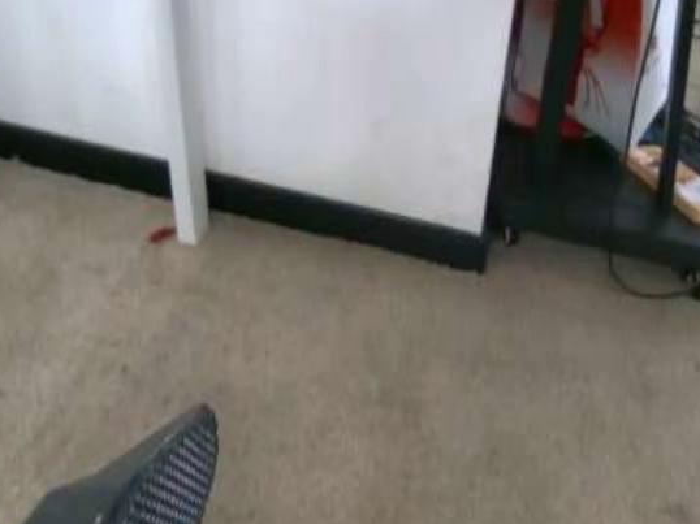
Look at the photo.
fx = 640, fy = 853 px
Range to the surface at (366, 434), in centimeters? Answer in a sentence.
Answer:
The camera is separated from the surface at (366, 434) by 70.6 centimeters.
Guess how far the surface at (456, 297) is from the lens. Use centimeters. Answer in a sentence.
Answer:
The surface at (456, 297) appears at a camera distance of 90.1 centimeters.
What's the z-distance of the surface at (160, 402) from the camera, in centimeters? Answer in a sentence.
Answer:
Relative to the camera, the surface at (160, 402) sits at a depth of 72.6 centimeters.
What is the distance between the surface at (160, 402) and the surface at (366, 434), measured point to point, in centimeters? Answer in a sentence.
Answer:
The real-world distance between the surface at (160, 402) and the surface at (366, 434) is approximately 23.1 centimeters.
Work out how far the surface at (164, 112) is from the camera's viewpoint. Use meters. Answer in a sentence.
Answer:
Relative to the camera, the surface at (164, 112) sits at a depth of 0.874 meters.
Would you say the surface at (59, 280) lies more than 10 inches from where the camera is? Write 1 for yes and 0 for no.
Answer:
1
